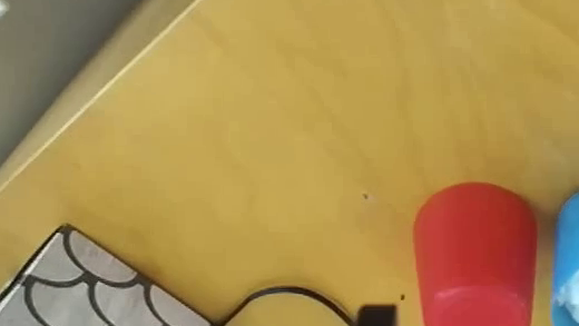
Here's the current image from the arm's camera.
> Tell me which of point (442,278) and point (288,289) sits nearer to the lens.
Point (442,278)
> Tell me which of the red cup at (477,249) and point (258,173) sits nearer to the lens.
The red cup at (477,249)
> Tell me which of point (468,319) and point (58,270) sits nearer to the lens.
Point (468,319)
